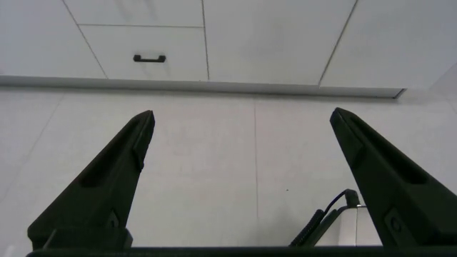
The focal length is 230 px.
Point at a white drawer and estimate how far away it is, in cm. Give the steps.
Location: (118, 42)
Edges: (94, 52), (205, 54)
Apparent size = sqrt((205 - 94)^2 + (54 - 52)^2) = 111 px
Real size: about 33.8 cm
Distance from the camera = focal length * real size / apparent size = 230 * 33.8 / 111 = 70.0 cm
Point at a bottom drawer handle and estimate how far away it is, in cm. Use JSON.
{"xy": [137, 57], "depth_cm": 69.7}
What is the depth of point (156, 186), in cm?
67.8
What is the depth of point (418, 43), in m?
0.656
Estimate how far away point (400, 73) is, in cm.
73.3
